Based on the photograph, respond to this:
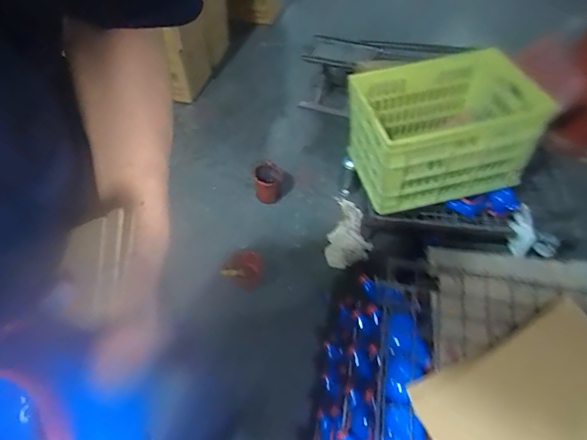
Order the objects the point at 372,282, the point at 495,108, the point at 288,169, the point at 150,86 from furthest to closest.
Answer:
1. the point at 288,169
2. the point at 495,108
3. the point at 372,282
4. the point at 150,86

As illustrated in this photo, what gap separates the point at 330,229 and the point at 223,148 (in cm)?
65.7

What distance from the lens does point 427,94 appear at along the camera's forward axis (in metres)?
1.355

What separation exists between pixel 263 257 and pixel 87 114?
1045mm

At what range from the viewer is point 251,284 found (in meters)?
1.326

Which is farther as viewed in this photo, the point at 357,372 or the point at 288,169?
the point at 288,169

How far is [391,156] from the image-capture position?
3.636 feet

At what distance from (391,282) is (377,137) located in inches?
18.10

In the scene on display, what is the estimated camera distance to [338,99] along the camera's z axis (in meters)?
1.917

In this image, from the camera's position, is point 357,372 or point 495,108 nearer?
point 357,372

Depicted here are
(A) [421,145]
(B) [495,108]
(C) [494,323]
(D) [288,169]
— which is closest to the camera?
(C) [494,323]

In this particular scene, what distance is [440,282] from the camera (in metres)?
0.787

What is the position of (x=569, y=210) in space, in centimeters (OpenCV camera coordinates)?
(89.0, -3.2, 129.4)

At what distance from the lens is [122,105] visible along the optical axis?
316 mm

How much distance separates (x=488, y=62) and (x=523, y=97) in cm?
14.4

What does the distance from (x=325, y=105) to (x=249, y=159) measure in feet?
1.480

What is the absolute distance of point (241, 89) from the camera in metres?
2.126

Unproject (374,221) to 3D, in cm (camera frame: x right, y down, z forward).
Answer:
(27.1, 0.6, 133.5)

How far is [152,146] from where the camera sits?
32.6 cm

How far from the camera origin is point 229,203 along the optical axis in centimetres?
155.6

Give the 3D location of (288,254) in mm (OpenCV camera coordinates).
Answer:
(-17, 116, 1359)

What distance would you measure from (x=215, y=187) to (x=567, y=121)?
141.1 cm
